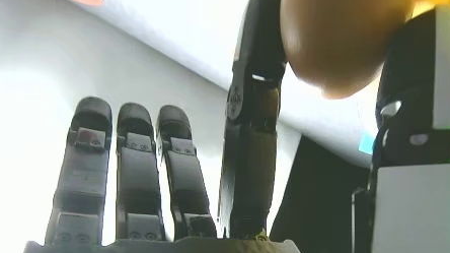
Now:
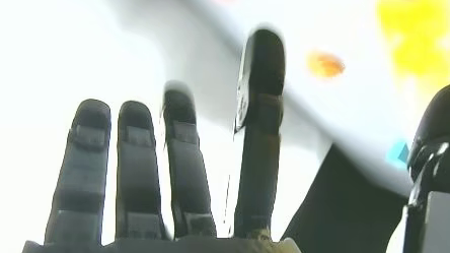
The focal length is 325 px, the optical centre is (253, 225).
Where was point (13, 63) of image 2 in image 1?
out of view
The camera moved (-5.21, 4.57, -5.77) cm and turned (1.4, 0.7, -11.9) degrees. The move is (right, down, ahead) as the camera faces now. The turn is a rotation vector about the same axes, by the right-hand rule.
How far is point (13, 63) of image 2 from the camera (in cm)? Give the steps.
In image 1: out of view, so can't triangulate
Estimated depth ≈ 37.6 cm
